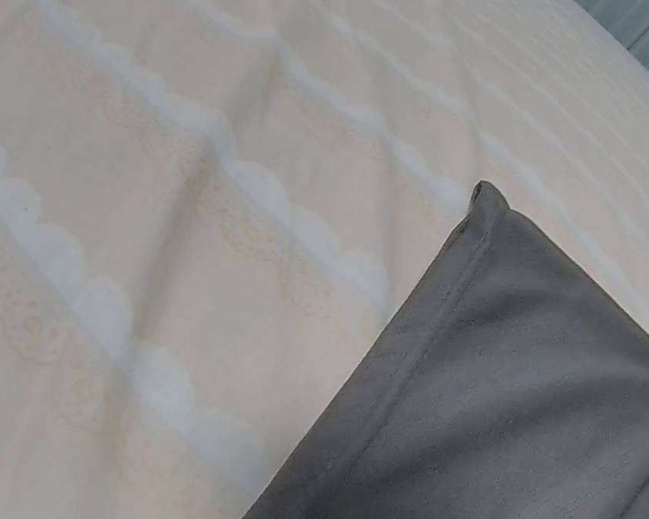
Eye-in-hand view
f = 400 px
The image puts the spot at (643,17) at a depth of 38 in.
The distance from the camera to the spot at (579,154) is 11 in.
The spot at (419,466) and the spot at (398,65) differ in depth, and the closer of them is the spot at (419,466).
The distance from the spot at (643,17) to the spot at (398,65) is 53 in.
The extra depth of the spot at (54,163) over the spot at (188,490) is 2 in.
